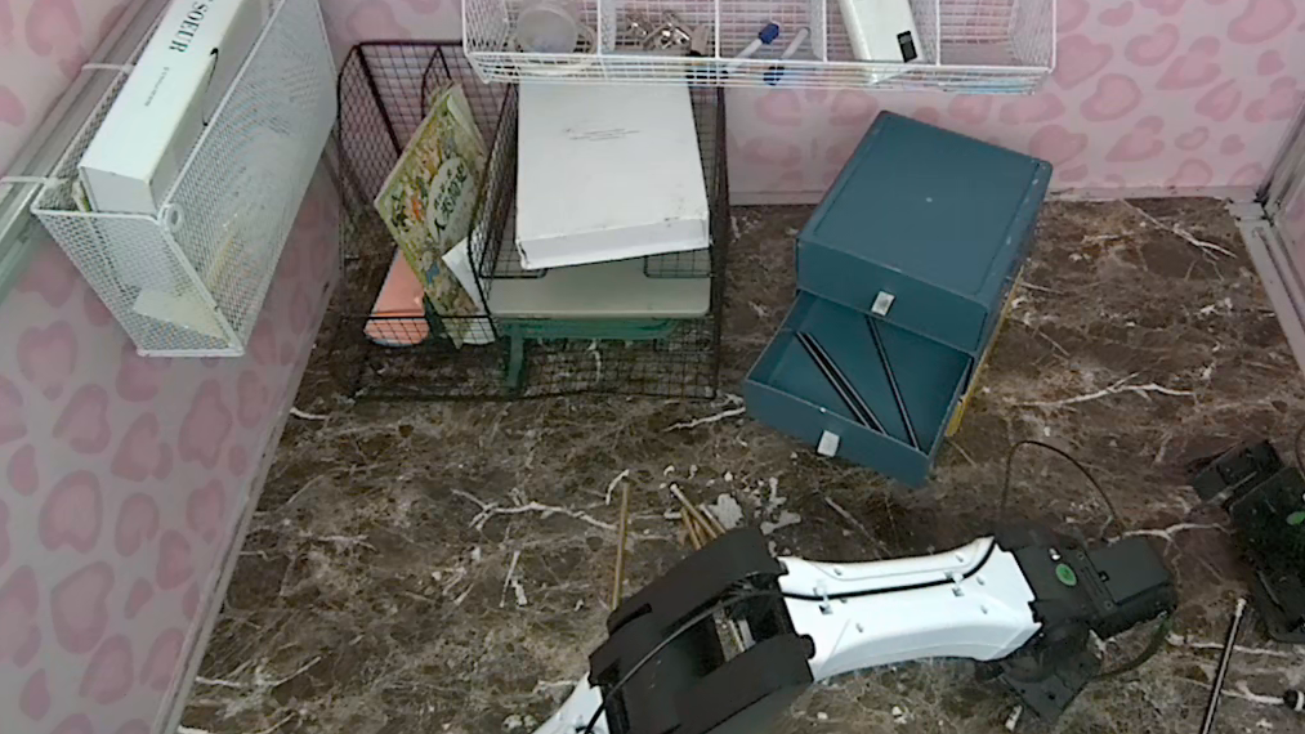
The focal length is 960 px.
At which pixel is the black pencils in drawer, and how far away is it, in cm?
(844, 389), 95.2 cm
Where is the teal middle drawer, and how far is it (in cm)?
(885, 393), 94.7 cm
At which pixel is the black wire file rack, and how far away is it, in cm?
(499, 237), 94.0 cm
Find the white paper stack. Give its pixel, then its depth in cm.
(609, 169), 92.5 cm
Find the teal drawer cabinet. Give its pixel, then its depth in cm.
(921, 223), 90.2 cm
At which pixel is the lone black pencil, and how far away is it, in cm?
(1218, 684), 84.7 cm
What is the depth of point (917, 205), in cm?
91.7
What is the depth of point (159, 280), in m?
0.743
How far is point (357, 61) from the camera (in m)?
1.059
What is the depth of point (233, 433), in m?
1.022
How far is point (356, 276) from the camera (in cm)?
116.1
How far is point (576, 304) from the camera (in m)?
0.914
